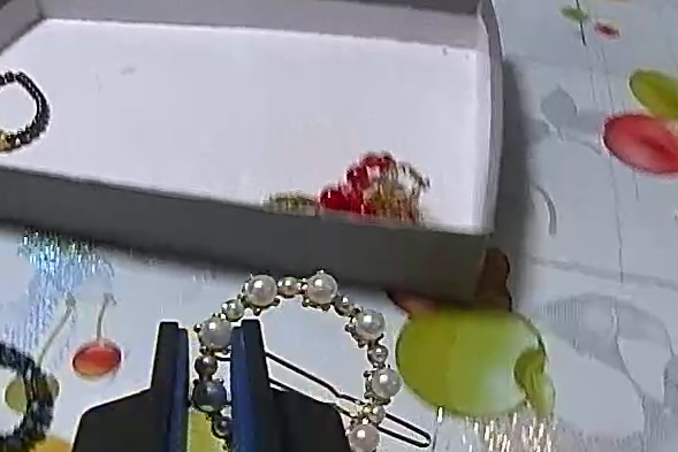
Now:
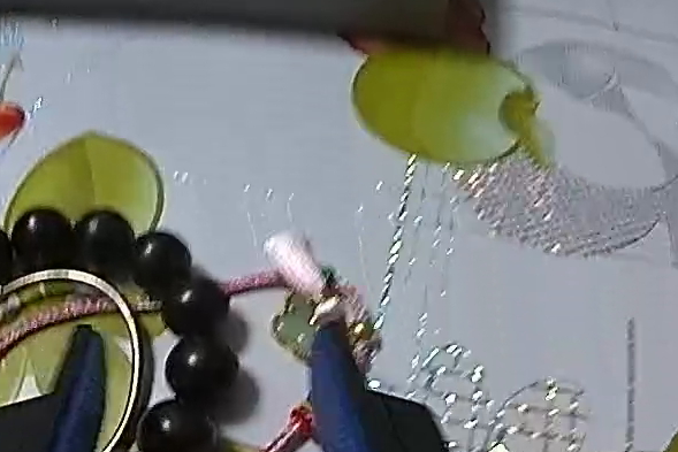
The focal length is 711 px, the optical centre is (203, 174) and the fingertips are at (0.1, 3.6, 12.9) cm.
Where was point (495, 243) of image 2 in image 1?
out of view
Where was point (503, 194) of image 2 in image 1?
[510, 445]
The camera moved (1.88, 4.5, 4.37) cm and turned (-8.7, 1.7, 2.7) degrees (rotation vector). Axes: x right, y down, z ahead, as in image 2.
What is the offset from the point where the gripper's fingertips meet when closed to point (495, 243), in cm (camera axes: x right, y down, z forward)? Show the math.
Same point in image 1: out of view, so can't triangulate
Depth: about 15.8 cm
Right of the camera: about 6.9 cm
Down from the camera: about 1.6 cm
From the fingertips = (right, down, depth) - fingertips = (6.9, 1.6, 15.8) - (0.1, 3.6, 12.9) = (6.8, -2.0, 2.9) cm
Would closing now pinch that exact spot? no
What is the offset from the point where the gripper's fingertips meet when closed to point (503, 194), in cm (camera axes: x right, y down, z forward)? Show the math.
Same point in image 1: (510, 445)
Lens distortion: too large to triangulate
Depth: about 16.7 cm
Right of the camera: about 7.5 cm
Down from the camera: about 0.5 cm
From the fingertips = (right, down, depth) - fingertips = (7.5, 0.5, 16.7) - (0.1, 3.6, 12.9) = (7.4, -3.1, 3.8) cm
Would closing now pinch that exact spot? no
